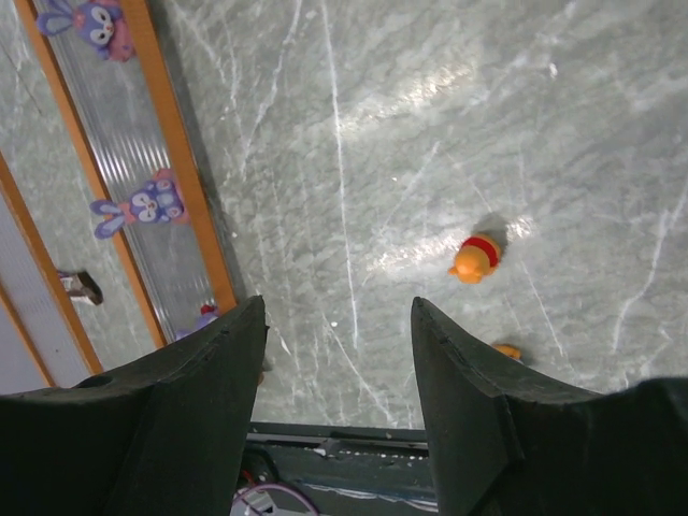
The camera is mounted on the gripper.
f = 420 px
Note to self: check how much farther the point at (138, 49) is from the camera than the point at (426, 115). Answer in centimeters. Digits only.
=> 7
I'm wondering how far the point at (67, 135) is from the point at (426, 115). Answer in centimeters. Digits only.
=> 48
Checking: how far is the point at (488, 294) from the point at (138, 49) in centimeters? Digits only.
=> 37
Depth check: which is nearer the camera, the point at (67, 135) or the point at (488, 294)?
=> point at (488, 294)
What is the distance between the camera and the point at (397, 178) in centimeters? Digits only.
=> 33
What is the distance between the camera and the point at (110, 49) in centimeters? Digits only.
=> 38
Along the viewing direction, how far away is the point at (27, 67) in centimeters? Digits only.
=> 51
